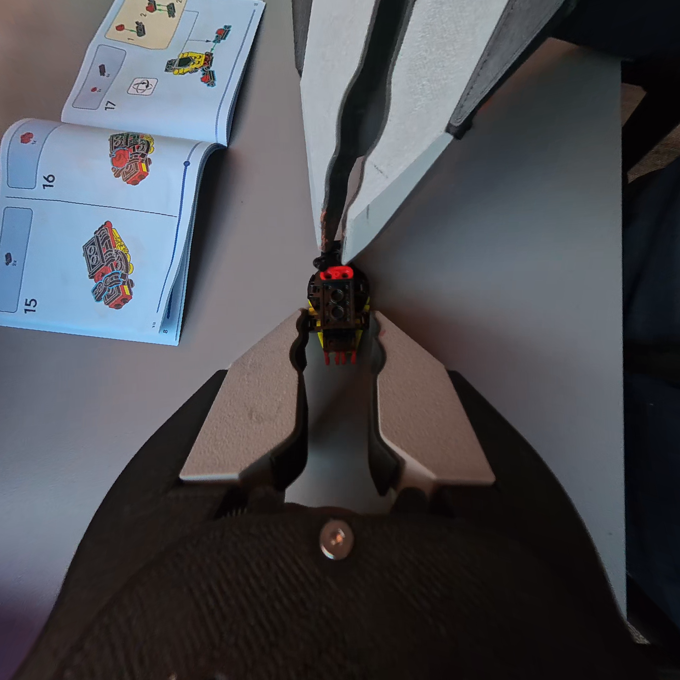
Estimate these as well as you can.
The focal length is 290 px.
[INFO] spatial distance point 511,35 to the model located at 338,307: 3.9 inches
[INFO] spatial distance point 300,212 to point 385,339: 4.2 inches
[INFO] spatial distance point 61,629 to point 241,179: 7.7 inches
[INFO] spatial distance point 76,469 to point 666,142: 73.0 inches
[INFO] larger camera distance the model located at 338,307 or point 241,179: point 241,179
